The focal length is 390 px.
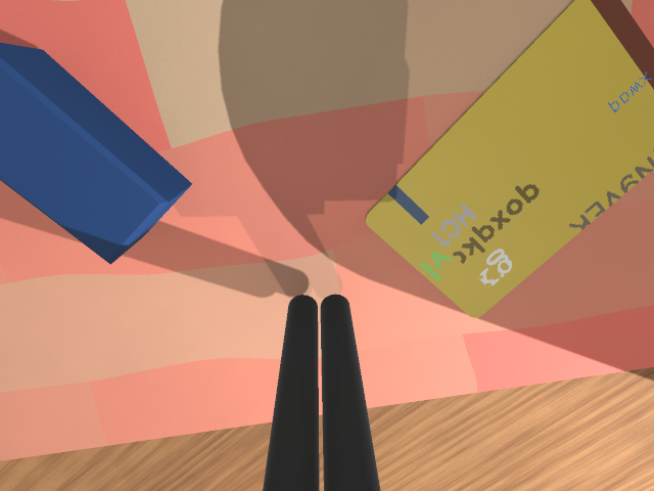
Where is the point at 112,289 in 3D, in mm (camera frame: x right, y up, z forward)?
(-68, -14, 124)

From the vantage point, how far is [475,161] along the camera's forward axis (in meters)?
0.11

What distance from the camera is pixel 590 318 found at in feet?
0.44

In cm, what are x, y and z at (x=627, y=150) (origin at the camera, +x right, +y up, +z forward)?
(8.7, 2.7, 11.3)

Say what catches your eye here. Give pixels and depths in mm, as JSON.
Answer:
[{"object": "block", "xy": [78, 157], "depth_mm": 87}, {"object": "card", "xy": [529, 159], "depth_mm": 113}]

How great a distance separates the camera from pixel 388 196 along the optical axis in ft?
0.38

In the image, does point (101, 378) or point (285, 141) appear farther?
point (101, 378)

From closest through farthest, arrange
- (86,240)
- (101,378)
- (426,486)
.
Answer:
(86,240) → (101,378) → (426,486)

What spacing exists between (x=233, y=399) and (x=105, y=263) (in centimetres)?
6.5

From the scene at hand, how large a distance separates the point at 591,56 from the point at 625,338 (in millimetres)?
97

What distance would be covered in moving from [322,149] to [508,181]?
5.6 cm

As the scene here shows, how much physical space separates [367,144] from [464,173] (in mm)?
30

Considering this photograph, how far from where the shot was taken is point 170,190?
0.10 metres

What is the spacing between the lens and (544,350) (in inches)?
5.45

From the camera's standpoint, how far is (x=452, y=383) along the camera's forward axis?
142mm

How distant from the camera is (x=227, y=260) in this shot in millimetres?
122

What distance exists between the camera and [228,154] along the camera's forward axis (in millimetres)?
110

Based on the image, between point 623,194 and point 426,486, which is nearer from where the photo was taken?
point 623,194
